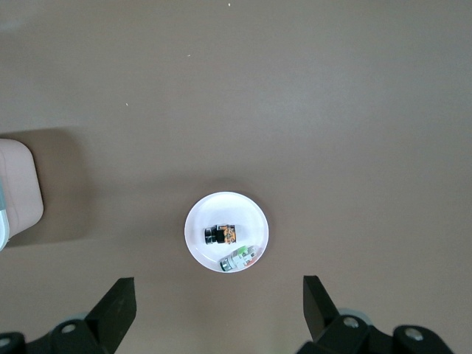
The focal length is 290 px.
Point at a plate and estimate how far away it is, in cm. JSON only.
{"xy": [222, 208], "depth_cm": 63.0}
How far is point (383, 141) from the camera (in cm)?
60.2
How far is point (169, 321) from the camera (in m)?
0.680
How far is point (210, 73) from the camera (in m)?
0.594
